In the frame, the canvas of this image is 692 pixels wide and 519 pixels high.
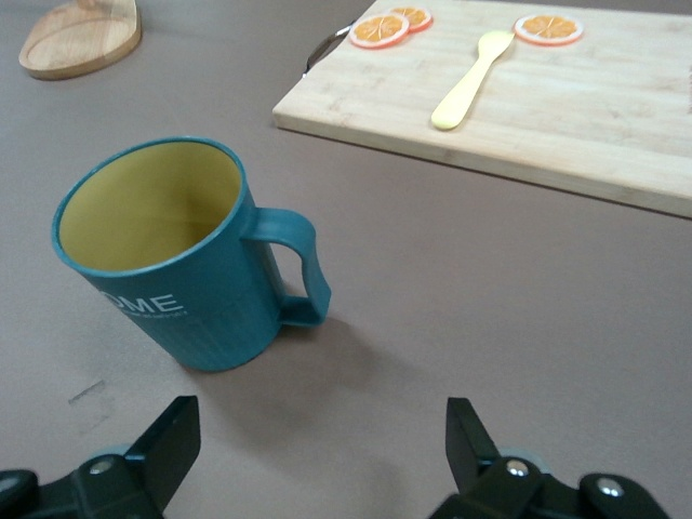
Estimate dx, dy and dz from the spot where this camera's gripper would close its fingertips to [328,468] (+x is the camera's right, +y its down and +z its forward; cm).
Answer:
(0.1, 3.3, 2.9)

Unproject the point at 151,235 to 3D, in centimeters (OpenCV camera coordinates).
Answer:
(-10.9, -1.6, 23.1)

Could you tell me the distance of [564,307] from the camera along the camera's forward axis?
0.229 metres

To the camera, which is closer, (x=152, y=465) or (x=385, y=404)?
(x=152, y=465)

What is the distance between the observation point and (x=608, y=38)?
363 mm

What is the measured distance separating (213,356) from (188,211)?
8.2 centimetres

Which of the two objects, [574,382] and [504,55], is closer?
[574,382]

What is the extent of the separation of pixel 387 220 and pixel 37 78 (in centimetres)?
46.0

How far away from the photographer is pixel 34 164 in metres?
0.371

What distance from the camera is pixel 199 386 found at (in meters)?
0.227

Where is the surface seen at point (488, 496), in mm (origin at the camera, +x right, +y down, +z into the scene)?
(32, 53, 95)

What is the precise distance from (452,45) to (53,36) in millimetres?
484

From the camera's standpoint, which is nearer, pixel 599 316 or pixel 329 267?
pixel 599 316

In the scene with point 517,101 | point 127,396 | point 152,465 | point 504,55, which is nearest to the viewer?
point 152,465

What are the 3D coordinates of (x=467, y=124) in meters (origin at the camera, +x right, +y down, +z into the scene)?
(0.088, -0.104, 0.311)

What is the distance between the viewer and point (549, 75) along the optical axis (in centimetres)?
33.8

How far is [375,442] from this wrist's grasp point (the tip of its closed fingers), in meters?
0.046

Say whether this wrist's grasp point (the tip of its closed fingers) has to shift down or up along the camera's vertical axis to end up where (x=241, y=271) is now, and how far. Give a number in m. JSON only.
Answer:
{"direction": "up", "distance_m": 0.059}

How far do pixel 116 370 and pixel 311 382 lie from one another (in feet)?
0.376

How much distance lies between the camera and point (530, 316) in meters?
0.228

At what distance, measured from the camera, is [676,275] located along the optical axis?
0.766ft

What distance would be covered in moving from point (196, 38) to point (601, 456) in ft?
1.805

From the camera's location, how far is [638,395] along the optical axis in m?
0.197

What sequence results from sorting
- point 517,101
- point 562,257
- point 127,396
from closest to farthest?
point 127,396, point 562,257, point 517,101

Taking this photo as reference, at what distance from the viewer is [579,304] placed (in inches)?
9.03

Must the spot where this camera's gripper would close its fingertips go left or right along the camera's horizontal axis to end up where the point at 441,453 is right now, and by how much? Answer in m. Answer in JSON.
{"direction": "right", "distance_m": 0.053}

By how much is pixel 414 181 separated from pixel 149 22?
1.505 ft
